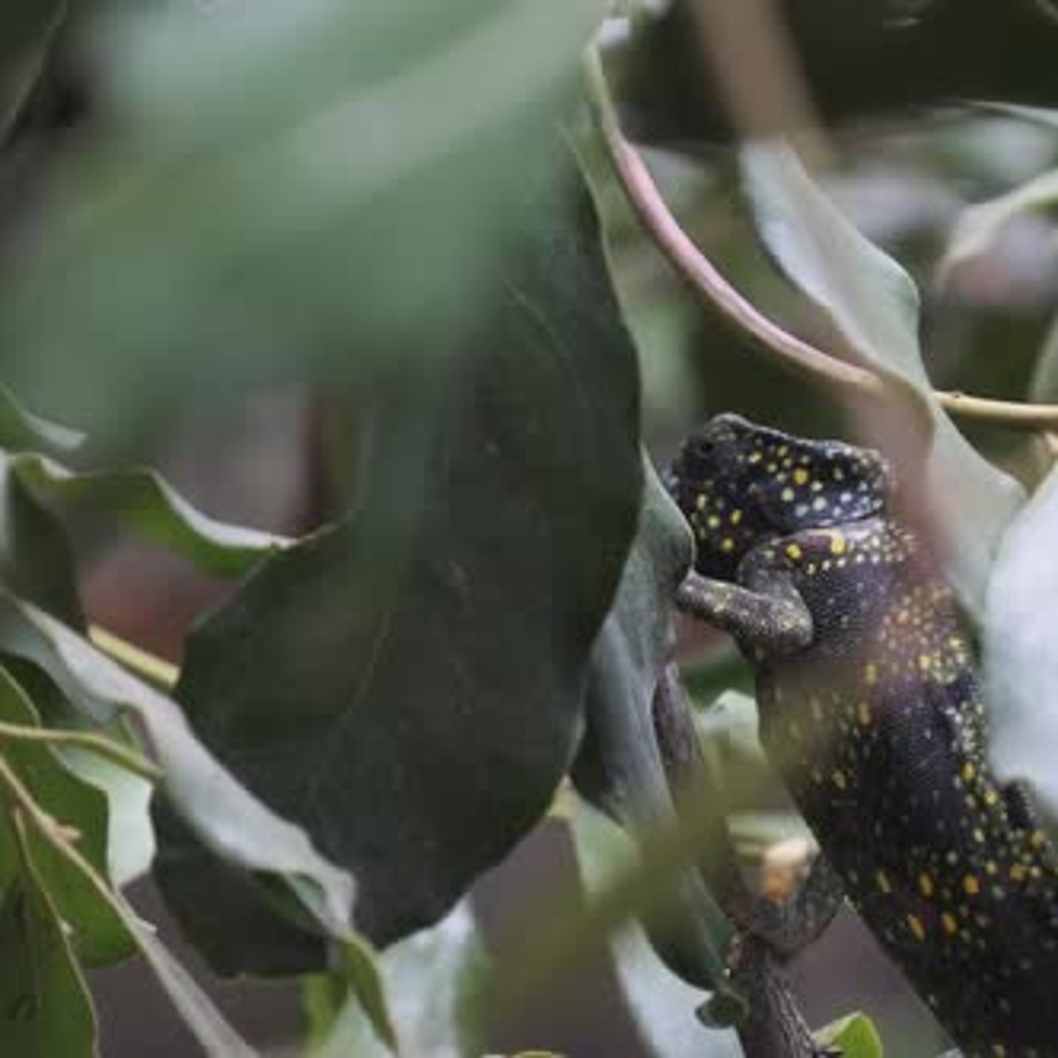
How far are the green leaf @ (438, 610) and the small green leaf @ (635, 734) from each other in centimetres? Tell me briefly.
Answer:
The 3D distance between the green leaf @ (438, 610) and the small green leaf @ (635, 734) comes to 5.5 cm.
In the real world, how long is the small green leaf @ (635, 734) in centimetres? Tell me briefly.
Answer:
The physical length of the small green leaf @ (635, 734) comes to roughly 7.2 cm.
What is the length of the green leaf @ (438, 610) at its widest or tallest, whichever is longer in centimetres? Tell me briefly.
Answer:
Measured end to end, the green leaf @ (438, 610) is approximately 10.6 cm.
